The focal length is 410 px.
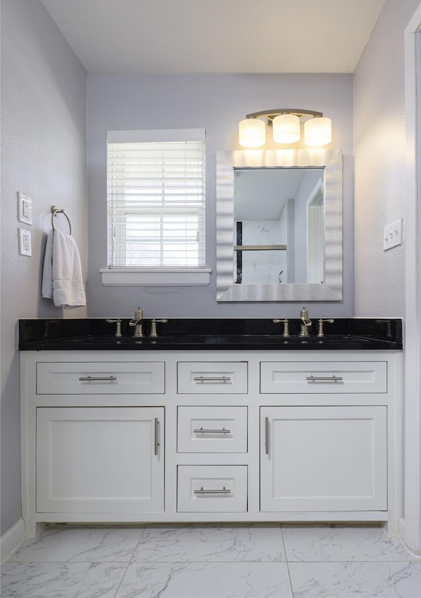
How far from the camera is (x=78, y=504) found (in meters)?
1.68

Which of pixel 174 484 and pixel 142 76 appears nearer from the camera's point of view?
pixel 174 484

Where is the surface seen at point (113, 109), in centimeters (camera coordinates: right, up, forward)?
(-55, 108, 234)

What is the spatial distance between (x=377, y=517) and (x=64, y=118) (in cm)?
232

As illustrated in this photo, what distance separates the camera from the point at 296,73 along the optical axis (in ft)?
7.56

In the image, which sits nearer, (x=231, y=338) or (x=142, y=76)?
(x=231, y=338)

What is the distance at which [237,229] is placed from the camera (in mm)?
2298

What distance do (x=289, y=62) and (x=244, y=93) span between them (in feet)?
0.93

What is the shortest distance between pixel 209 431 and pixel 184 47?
6.19 ft

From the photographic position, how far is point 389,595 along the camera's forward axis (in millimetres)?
1337

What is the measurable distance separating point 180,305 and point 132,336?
0.32 m

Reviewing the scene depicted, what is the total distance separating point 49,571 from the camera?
1460 mm

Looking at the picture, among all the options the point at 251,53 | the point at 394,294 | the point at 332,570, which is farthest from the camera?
the point at 251,53

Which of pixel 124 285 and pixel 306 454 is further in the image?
pixel 124 285

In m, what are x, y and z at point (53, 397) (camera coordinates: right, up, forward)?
(-0.64, -0.40, 1.69)

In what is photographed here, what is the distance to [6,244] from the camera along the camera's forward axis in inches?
61.8

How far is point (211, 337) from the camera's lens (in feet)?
6.75

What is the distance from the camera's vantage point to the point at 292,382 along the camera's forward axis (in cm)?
170

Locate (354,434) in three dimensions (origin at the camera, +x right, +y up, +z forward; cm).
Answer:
(59, -55, 168)

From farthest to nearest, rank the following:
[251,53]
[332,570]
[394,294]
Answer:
[251,53], [394,294], [332,570]

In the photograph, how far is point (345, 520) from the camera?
1.67 m

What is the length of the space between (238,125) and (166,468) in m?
1.79

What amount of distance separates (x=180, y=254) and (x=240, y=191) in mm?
492
